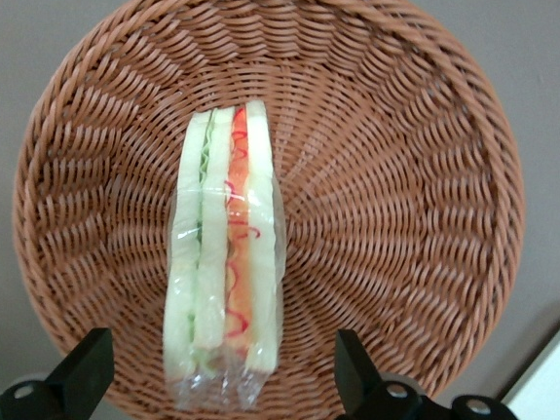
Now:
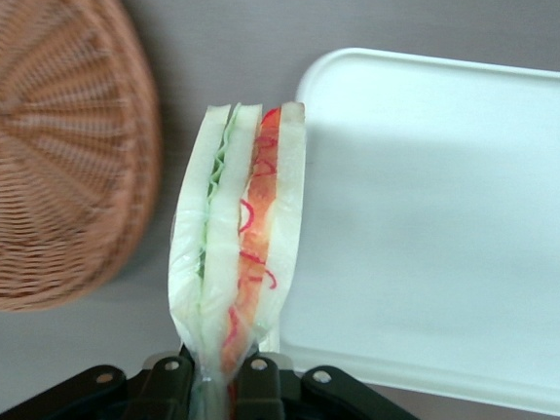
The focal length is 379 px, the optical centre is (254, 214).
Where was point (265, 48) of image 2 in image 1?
[549, 277]
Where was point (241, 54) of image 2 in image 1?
[526, 272]
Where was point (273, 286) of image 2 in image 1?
moved
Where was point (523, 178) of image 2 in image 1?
out of view
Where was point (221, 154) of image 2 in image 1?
moved
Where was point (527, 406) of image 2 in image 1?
out of view
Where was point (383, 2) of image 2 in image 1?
out of view
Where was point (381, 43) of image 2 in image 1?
out of view
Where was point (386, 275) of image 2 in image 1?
out of view
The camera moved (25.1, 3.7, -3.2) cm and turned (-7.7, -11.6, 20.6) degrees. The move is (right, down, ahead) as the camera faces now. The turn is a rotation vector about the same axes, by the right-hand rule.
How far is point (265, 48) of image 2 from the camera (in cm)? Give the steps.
Match in image 1: (549, 277)
Lens distortion: small
Corrected for the turn = (549, 277) rotated by (7.7, 11.6, -20.6) degrees = (694, 87)
Disparity in x = 694 - 265 = 429 px
Pixels from centre = 694 - 254 = 440 px
Depth = (focal length * move right - pixels from centre * move ahead) / disparity = (379 * 25.1 - 440 * (-3.2)) / 429 = (9512.9 - (-1408)) / 429 = 10920.9 / 429 = 25.5 cm
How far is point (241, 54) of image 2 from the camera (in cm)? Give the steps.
Match in image 1: (526, 272)
Lens distortion: small
Corrected for the turn = (526, 272) rotated by (7.7, 11.6, -20.6) degrees = (659, 93)
Disparity in x = 659 - 241 = 418 px
Pixels from centre = 659 - 254 = 405 px
Depth = (focal length * move right - pixels from centre * move ahead) / disparity = (379 * 25.1 - 405 * (-3.2)) / 418 = (9512.9 - (-1296)) / 418 = 10808.9 / 418 = 25.9 cm
